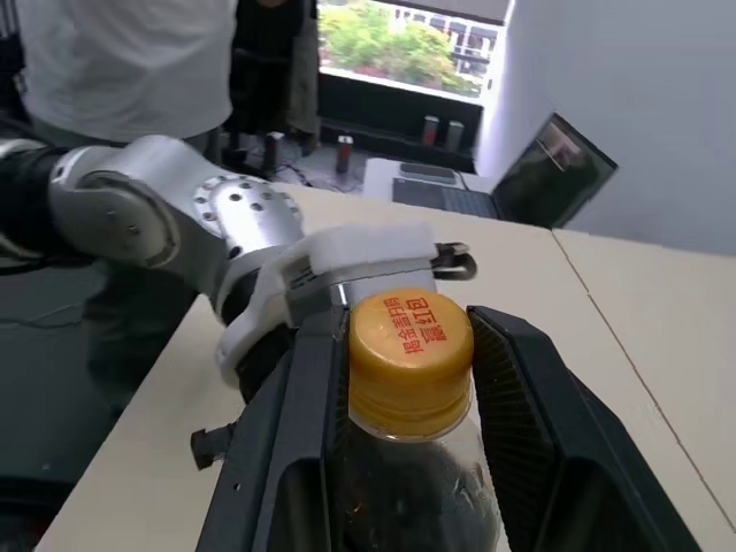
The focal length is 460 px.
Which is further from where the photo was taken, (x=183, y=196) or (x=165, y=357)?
(x=165, y=357)

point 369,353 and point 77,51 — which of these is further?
point 77,51

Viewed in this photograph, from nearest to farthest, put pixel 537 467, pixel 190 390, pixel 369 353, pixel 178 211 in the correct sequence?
pixel 537 467
pixel 369 353
pixel 178 211
pixel 190 390

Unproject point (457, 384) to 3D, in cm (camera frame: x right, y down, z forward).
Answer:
(1.9, 2.1, 9.0)

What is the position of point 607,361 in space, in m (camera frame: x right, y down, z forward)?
(0.215, 0.073, 0.395)

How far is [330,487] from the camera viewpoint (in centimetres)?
6.1

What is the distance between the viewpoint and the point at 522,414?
6.9cm

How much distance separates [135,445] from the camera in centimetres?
26.2

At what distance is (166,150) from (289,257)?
13.2 centimetres

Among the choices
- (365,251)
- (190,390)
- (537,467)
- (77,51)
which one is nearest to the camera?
(537,467)

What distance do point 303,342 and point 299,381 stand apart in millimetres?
11

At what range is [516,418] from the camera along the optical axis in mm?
71

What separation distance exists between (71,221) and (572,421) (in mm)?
252

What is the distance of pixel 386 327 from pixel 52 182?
219 millimetres

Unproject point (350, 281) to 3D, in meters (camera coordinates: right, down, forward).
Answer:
(-0.003, 0.001, 0.122)

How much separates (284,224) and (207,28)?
0.709m

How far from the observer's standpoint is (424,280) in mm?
134

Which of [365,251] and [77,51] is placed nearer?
[365,251]

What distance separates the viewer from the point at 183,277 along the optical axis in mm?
245

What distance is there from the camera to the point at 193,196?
8.78 inches

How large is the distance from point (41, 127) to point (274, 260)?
0.833 m

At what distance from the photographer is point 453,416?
0.094 metres

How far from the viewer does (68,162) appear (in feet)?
0.740
